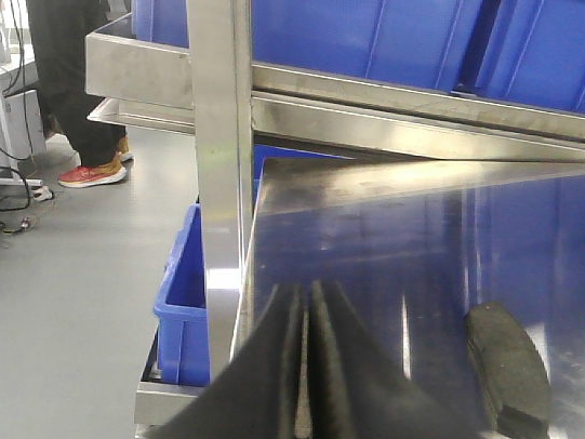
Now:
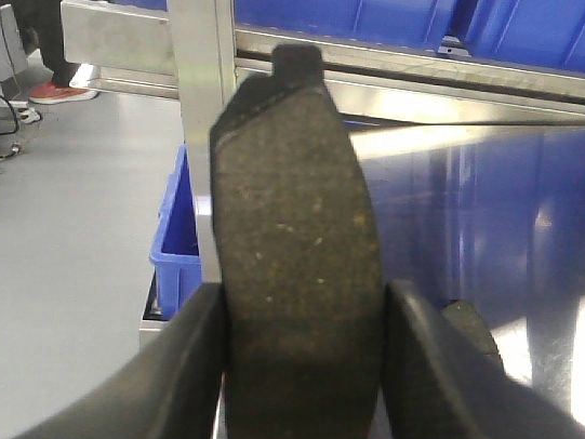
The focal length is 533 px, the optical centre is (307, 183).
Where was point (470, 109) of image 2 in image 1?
[485, 145]
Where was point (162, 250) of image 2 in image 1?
[167, 301]
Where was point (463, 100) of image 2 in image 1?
[477, 135]
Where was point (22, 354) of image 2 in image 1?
[10, 431]
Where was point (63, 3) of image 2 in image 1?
[88, 36]
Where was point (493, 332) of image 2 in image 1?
[526, 330]
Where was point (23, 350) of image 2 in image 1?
[11, 427]
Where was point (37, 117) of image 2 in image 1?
[49, 195]
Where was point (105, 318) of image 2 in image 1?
[101, 395]
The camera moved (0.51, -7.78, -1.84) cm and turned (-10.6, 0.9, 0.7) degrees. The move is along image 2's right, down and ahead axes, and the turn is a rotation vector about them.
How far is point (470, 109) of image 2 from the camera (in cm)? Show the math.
Match in image 1: (485, 145)
Lens distortion: small
With the camera's turn undone = (485, 145) rotated by (10.6, -0.9, -0.7) degrees = (480, 42)
Shift in y = 42 - 109 = -67 px
Pixels from centre = 42 - 183 = -141 px
Depth = (focal length × move down - pixels from centre × move ahead) / shift = (533 × (-7.78) - (-141) × (-1.84)) / (-67) = (-4146.74 - 259.44) / (-67) = -4406.18 / (-67) = 65.8 cm
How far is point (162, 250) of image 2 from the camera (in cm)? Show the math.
Match in image 1: (167, 301)
Lens distortion: small
With the camera's turn undone = (167, 301) rotated by (10.6, -0.9, -0.7) degrees = (162, 203)
Shift in y = 203 - 250 = -47 px
Pixels from centre = 203 - 183 = 20 px
Depth = (focal length × move down - pixels from centre × move ahead) / shift = (533 × (-7.78) - 20 × (-1.84)) / (-47) = (-4146.74 - (-36.8)) / (-47) = -4109.94 / (-47) = 87.4 cm
